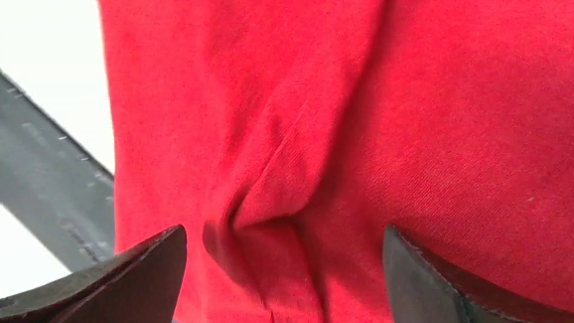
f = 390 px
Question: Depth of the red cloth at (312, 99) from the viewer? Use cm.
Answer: 13.2 cm

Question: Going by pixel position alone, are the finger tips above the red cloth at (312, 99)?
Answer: no

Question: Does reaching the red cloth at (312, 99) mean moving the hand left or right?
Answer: right

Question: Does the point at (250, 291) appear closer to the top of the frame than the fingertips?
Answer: no

